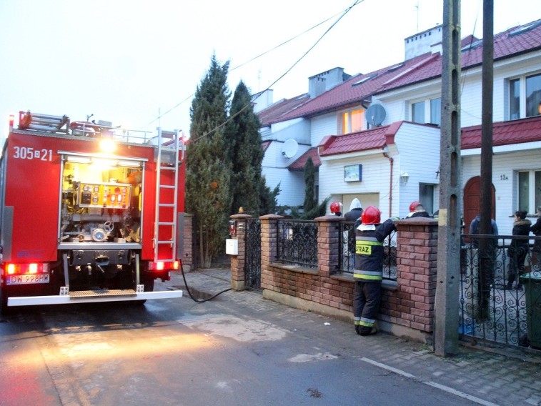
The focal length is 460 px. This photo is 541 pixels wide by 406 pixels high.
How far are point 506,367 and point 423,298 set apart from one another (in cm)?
118

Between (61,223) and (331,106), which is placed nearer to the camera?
(61,223)

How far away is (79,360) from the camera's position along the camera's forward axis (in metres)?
5.31

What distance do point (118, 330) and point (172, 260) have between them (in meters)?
1.39

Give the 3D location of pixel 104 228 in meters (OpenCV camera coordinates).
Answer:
(-2.96, 0.45, 8.13)

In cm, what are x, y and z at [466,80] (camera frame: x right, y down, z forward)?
(625, -391, 1457)

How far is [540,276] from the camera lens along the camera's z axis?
16.9ft

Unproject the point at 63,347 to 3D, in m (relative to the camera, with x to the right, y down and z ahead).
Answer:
(-2.64, 1.85, 5.82)

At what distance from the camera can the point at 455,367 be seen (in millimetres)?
5150

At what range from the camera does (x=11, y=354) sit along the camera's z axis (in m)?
5.49

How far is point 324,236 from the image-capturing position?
764cm

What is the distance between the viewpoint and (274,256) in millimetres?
9110

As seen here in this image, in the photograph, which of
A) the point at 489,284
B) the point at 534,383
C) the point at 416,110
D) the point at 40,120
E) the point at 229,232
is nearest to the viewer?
the point at 534,383

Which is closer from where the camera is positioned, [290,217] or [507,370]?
[507,370]

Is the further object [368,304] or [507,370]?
[368,304]

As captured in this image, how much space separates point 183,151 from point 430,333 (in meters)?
4.75

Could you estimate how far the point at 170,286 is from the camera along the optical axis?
1098 cm

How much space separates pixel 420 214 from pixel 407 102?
33.5 ft

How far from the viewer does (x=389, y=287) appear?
6371 mm

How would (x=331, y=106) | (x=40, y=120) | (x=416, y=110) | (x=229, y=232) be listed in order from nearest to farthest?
(x=40, y=120)
(x=229, y=232)
(x=416, y=110)
(x=331, y=106)

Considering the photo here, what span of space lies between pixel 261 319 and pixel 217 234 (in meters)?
6.16

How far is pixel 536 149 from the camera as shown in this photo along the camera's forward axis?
11.8 meters

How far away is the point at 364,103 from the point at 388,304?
13.0 metres
